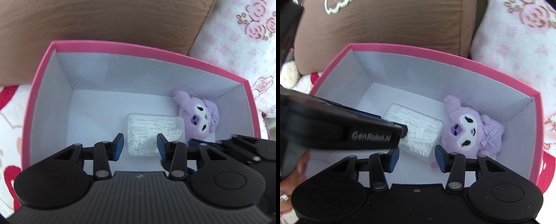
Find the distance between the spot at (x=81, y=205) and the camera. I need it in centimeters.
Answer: 3.8
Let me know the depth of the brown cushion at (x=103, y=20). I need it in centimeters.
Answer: 9.8
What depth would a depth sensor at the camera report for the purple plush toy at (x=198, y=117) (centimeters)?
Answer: 19.1
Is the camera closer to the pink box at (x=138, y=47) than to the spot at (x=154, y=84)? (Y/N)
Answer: Y
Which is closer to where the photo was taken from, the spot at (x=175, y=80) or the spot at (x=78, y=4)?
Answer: spot at (x=78, y=4)
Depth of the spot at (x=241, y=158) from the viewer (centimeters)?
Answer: 10.2
